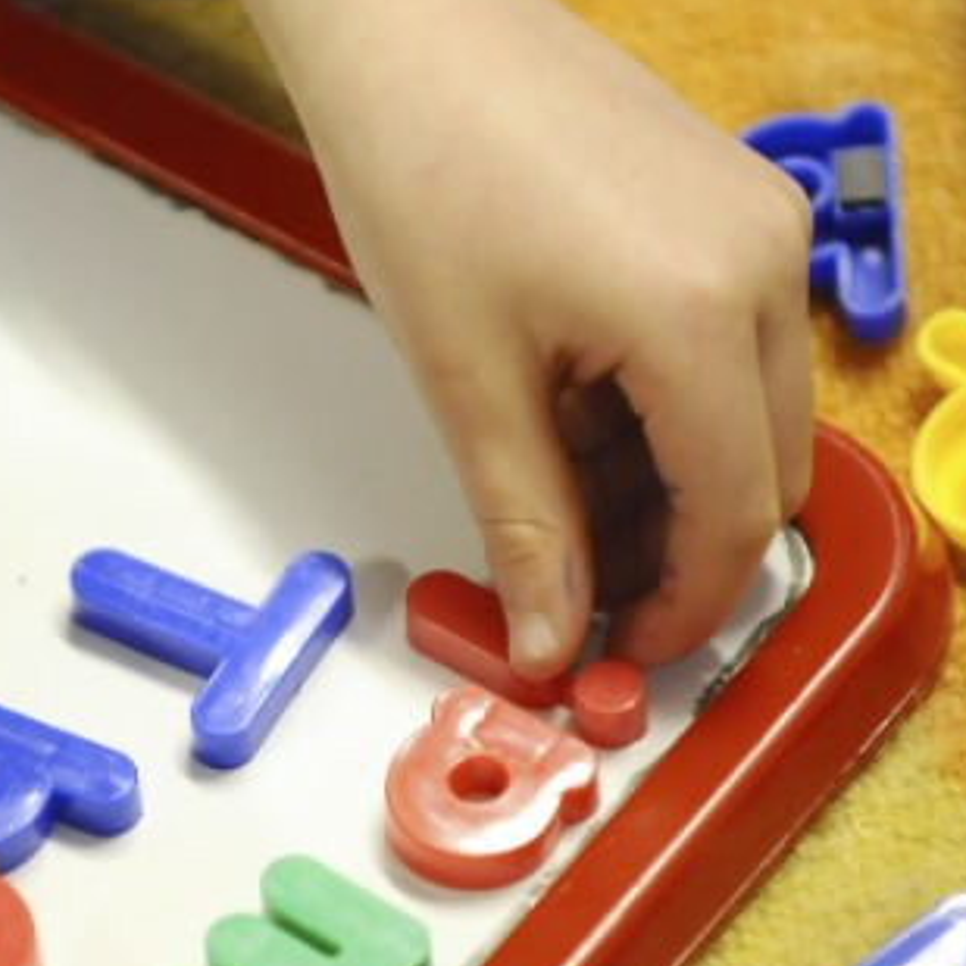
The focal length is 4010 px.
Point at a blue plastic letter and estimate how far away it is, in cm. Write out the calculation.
Position in the image: (220, 639)
Endpoints: (73, 595), (317, 661)
Size in the image = sqrt((317 - 73)**2 + (661 - 595)**2) = 253 px
True size ~ 3.2 cm
Depth = focal length * true size / size in the image = 4010 * 3.2 / 253 = 50.7 cm
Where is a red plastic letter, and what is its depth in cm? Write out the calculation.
Position in the image: (486, 792)
Endpoints: (392, 839), (583, 742)
Size in the image = sqrt((583 - 392)**2 + (839 - 742)**2) = 214 px
True size ~ 2.6 cm
Depth = focal length * true size / size in the image = 4010 * 2.6 / 214 = 48.7 cm
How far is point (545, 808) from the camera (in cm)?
48.5
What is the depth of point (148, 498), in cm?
53.1
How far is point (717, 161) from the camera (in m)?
0.487
